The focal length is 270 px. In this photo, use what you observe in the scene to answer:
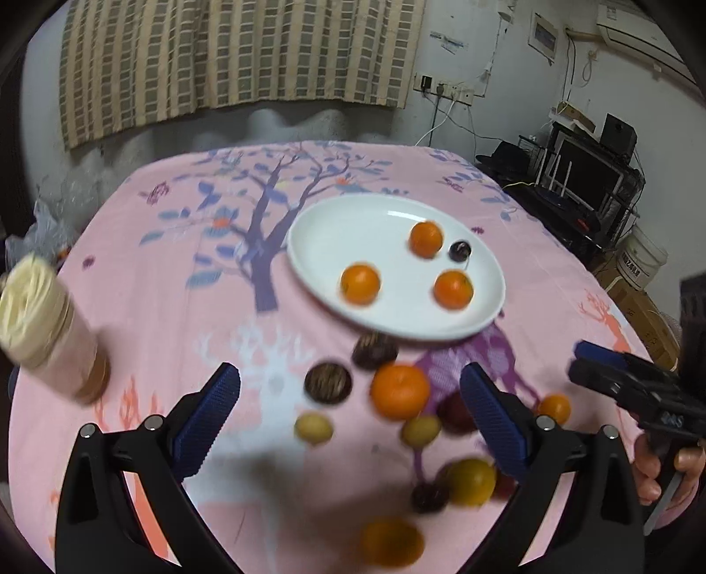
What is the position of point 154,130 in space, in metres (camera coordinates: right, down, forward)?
(-0.760, -0.624, 0.716)

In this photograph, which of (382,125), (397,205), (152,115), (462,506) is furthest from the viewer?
(382,125)

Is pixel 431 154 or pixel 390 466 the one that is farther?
pixel 431 154

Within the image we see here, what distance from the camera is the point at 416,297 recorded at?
285mm

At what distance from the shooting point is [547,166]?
1116mm

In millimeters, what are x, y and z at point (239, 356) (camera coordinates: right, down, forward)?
(-94, 57, 215)

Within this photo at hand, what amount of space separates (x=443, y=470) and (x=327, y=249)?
26.0 centimetres

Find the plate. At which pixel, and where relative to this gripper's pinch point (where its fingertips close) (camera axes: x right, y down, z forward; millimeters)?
(327, 246), offset (-26, -88, 191)

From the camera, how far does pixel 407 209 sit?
387mm

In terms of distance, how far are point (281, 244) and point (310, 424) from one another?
8.64 inches

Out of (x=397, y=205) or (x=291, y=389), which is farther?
(x=397, y=205)

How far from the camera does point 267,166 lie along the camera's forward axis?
488 mm

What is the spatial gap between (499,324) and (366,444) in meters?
0.20

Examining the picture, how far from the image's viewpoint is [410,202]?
389mm

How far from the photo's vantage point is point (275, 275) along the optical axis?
284 millimetres

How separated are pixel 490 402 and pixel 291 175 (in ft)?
1.58

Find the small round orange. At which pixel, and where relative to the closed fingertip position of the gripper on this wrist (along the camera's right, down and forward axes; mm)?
(399, 390), offset (35, 35, 49)

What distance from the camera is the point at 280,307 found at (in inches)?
10.11

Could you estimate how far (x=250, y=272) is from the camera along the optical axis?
285 millimetres
